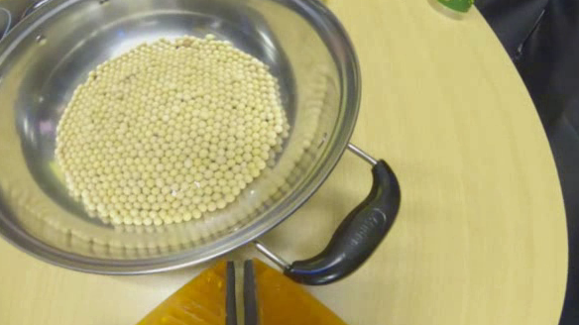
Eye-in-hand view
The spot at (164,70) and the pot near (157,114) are 4.6 cm apart.
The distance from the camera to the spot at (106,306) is 16.5 cm.
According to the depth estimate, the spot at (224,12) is 23.0 cm from the camera.
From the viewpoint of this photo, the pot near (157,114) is 21.2 cm away.
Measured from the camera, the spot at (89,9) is 19.9 cm away.
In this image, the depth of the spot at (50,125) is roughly 19.2 cm.
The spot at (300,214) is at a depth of 21.7 cm.
